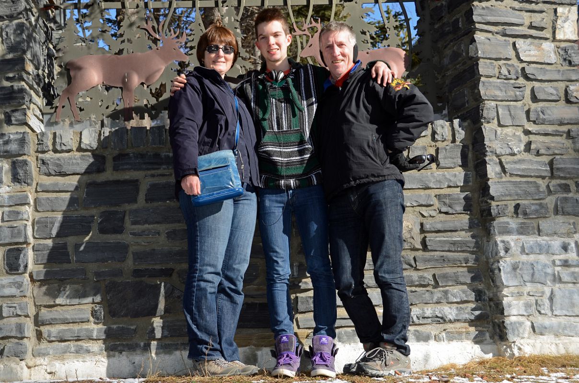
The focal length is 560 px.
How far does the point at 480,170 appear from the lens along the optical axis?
377 cm

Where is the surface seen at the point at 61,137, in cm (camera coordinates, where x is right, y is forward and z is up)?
(-148, 366, 35)

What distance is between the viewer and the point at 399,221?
3045 millimetres

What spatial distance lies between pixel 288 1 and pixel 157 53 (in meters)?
1.01

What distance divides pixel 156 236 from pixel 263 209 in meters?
0.88

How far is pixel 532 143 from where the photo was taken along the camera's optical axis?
150 inches

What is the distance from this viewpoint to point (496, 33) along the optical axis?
3.92 metres

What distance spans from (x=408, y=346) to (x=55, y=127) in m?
2.75

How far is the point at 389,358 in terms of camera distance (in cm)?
297

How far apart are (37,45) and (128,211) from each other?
1.29 meters

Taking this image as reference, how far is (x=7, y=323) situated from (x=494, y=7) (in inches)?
150

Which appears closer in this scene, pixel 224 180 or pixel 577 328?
pixel 224 180

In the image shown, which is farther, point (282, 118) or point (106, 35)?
point (106, 35)

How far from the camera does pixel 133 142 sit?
3682 mm

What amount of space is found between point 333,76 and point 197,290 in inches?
56.5

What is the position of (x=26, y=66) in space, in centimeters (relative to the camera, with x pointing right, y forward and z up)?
(-169, 363, 81)

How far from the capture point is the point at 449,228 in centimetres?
374

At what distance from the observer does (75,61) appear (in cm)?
397

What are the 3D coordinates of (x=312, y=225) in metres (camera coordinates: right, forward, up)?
(0.13, 3.10, -0.19)

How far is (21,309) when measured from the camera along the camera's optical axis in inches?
136

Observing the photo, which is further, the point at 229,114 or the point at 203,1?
the point at 203,1
